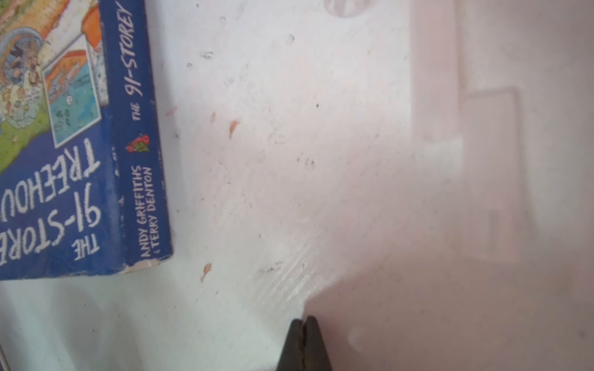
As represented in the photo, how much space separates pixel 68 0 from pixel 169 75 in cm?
5.3

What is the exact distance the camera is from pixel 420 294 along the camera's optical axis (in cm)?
8.1

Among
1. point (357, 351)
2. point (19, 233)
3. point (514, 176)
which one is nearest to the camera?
point (514, 176)

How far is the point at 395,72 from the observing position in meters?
0.082

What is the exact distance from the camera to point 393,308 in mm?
85

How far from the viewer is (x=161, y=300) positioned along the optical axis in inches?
5.43

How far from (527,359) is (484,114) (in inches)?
2.61

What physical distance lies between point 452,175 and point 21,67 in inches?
8.27

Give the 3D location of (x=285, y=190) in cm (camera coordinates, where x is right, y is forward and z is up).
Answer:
(-0.5, 10.2, -0.2)

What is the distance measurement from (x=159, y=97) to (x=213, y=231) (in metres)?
0.072

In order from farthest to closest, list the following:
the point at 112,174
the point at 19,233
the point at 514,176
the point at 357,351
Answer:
the point at 19,233 > the point at 112,174 > the point at 357,351 > the point at 514,176

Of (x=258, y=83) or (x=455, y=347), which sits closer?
(x=455, y=347)

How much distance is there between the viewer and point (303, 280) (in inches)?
3.92

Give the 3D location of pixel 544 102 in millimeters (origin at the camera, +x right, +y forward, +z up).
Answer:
(67, 66, 21)

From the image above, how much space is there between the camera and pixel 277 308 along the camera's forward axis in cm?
10.6

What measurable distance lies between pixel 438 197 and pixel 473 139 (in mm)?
19

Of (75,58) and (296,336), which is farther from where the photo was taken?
(75,58)

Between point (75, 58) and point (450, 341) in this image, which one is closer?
point (450, 341)

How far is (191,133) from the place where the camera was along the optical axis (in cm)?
12.5

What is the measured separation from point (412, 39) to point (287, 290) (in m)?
0.096

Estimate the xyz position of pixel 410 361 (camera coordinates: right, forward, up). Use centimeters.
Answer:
(3.8, 8.3, -5.5)

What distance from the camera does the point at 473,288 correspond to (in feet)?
0.243

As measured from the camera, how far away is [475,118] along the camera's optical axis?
7.3 centimetres
